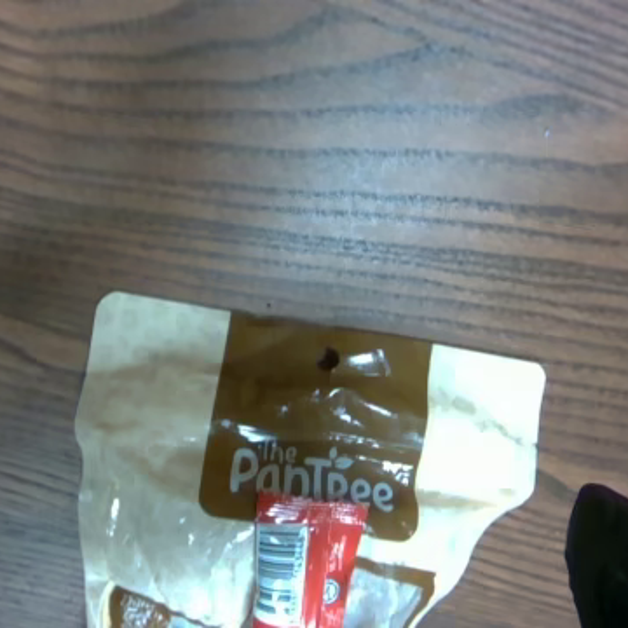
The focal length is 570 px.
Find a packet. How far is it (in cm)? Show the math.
Location: (238, 403)
Edges: (82, 456), (492, 519)
Apparent size = sqrt((492 - 82)^2 + (519 - 456)^2) = 415 px
True size: about 14.1 cm
Depth = focal length * true size / apparent size = 570 * 14.1 / 415 = 19.4 cm
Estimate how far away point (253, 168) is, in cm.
18.2
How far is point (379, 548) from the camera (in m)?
0.179
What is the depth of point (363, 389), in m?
0.186
